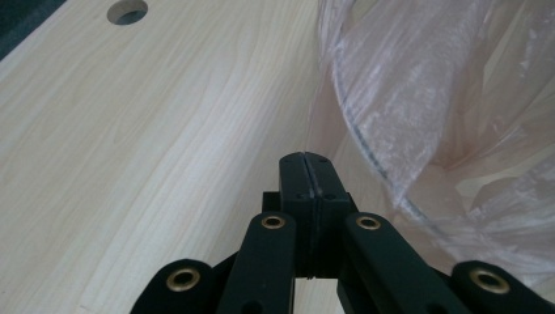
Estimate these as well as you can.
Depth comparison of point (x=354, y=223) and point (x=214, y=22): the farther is point (x=214, y=22).
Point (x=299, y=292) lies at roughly 21 centimetres from the camera.
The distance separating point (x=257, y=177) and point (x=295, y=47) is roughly 16 centimetres.
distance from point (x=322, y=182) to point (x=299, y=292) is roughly 15 centimetres
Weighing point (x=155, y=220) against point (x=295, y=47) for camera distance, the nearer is point (x=155, y=220).
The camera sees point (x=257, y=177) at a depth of 25 centimetres.
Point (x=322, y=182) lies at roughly 9 centimetres from the camera.
